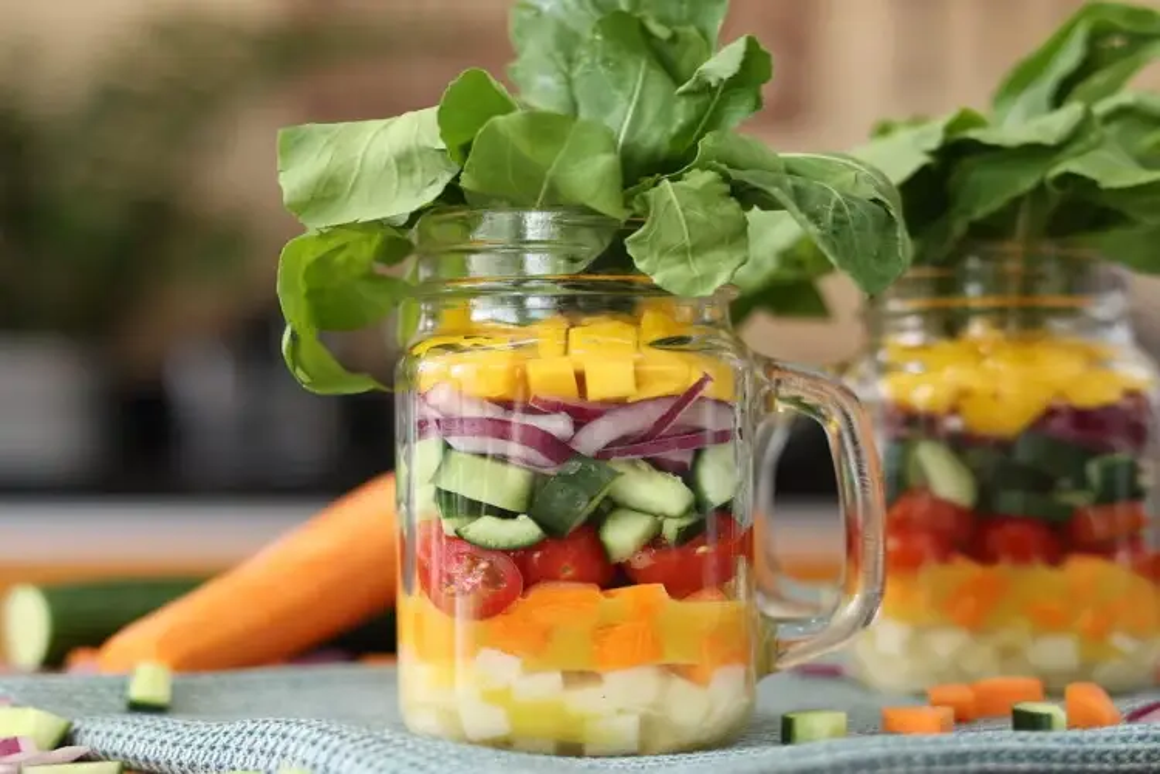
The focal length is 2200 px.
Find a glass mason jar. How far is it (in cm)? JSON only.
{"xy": [593, 499], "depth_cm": 51.4}
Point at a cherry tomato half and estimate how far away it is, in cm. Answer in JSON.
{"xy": [693, 559], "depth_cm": 52.8}
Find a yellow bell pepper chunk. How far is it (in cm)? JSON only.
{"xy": [489, 373], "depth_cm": 52.3}
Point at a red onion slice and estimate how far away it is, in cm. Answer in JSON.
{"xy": [492, 410], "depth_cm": 52.1}
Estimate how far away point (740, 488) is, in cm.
54.8
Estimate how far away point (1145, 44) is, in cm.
64.2
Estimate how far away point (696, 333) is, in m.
0.549
